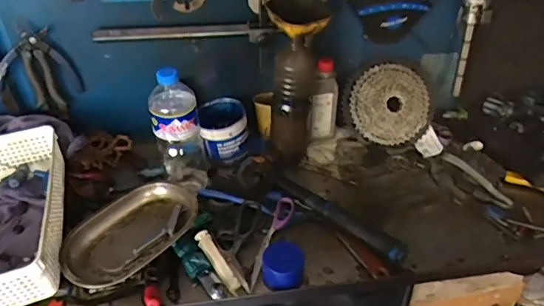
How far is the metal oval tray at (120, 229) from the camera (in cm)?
76.3
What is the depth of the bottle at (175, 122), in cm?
82.2
